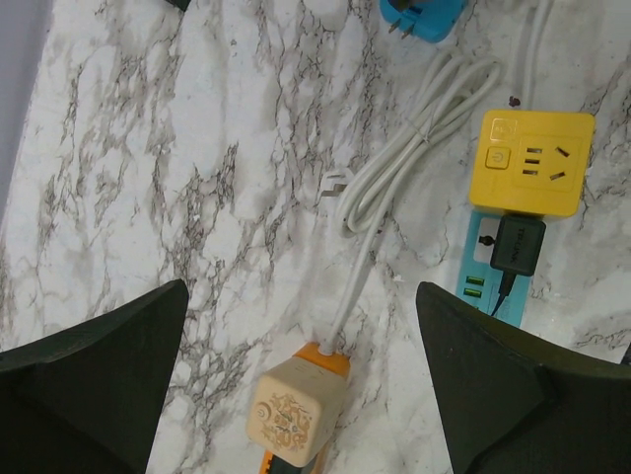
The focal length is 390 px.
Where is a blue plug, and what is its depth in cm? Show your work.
Pixel: (428, 20)
Edge pixels: (386, 21), (455, 21)
Span in the image = 455 - 386 = 69 px
Physical span ~ 5.9 cm
Depth = focal length * physical span / span in the image = 390 * 5.9 / 69 = 33.3 cm
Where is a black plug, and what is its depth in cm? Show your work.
Pixel: (520, 232)
Edge pixels: (504, 300), (525, 216)
Span in the image = sqrt((525 - 504)**2 + (300 - 216)**2) = 87 px
Physical span ~ 5.4 cm
Depth = focal length * physical span / span in the image = 390 * 5.4 / 87 = 24.2 cm
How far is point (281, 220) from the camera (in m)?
0.383
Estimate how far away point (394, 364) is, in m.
0.347
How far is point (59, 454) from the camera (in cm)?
7.7
